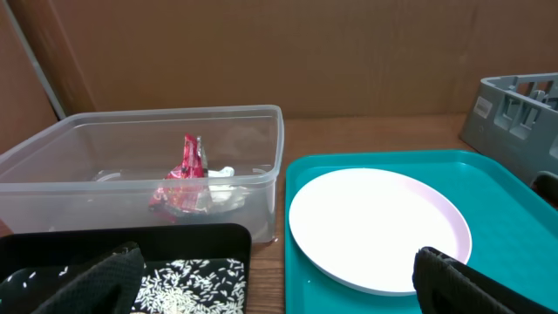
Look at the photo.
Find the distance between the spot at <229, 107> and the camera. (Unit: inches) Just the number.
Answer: 16.2
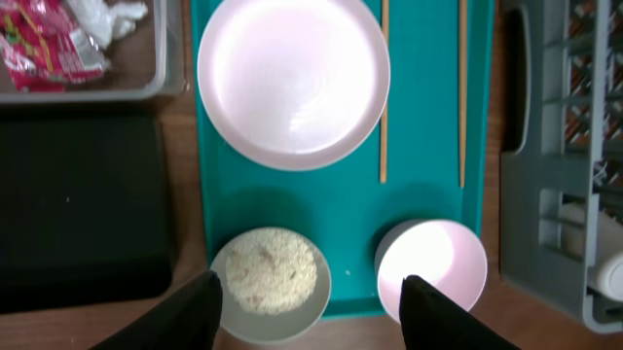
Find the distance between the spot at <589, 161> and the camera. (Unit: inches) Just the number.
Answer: 10.7
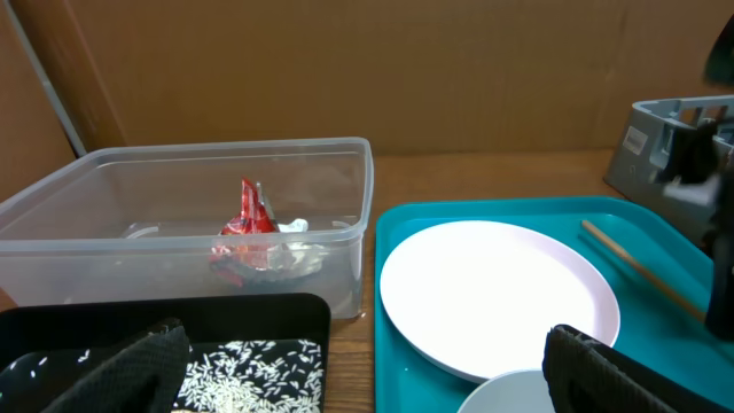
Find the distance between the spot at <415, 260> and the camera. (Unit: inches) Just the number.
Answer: 13.9
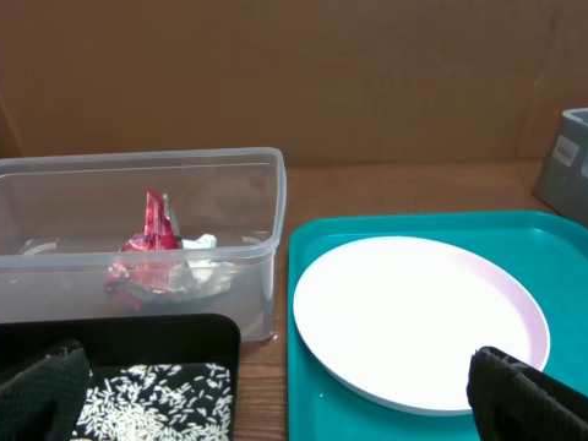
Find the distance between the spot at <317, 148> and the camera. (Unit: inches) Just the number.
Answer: 24.0
